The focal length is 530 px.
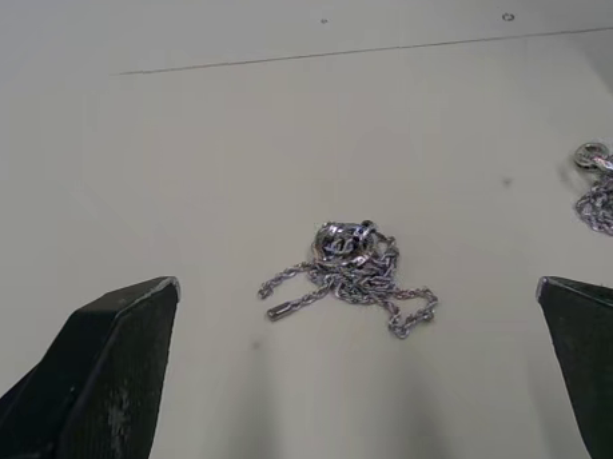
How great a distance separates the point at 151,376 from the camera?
8.5 cm

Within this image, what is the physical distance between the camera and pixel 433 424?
13.3 centimetres

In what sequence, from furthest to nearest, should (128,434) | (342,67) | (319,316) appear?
(342,67) → (319,316) → (128,434)

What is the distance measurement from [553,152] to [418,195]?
2.22 inches

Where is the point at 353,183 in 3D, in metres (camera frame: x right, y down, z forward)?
(0.017, -0.017, 0.193)

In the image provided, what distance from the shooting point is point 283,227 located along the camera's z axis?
0.182 m

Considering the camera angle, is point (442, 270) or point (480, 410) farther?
point (442, 270)

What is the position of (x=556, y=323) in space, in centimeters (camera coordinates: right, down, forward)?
(4.5, 1.7, 9.3)

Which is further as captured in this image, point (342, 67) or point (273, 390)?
point (342, 67)

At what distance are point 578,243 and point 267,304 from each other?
0.102 m

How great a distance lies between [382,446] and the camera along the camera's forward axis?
0.131 meters

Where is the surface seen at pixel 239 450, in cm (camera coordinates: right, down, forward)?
(-1.7, 5.6, 13.2)

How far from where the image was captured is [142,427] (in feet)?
0.261

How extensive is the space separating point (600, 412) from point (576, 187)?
124mm

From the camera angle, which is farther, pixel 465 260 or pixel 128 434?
pixel 465 260

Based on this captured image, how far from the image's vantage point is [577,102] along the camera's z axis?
21.5cm

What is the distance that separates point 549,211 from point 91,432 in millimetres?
161

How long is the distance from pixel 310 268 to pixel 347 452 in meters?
0.059

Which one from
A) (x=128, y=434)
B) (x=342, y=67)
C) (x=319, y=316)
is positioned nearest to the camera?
(x=128, y=434)

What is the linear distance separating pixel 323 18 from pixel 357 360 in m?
0.195

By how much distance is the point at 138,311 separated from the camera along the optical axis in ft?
0.265

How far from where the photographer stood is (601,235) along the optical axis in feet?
0.558

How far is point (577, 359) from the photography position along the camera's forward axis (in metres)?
0.086
